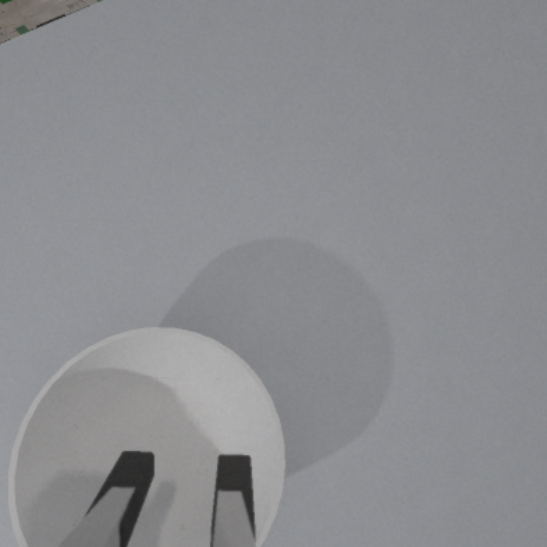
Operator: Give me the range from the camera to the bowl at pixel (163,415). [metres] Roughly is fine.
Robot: It's 0.20 m away.
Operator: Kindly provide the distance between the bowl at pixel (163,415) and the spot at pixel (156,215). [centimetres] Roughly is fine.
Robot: It's about 15 cm.
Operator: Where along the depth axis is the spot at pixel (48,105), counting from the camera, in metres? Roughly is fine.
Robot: The camera is 0.27 m from the spot at pixel (48,105).
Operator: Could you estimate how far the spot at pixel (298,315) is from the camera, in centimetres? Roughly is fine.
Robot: 26 cm or so.
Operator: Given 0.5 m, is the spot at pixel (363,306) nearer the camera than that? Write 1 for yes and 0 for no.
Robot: 1
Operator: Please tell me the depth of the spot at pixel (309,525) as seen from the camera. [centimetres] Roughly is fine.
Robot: Estimated at 20 cm.
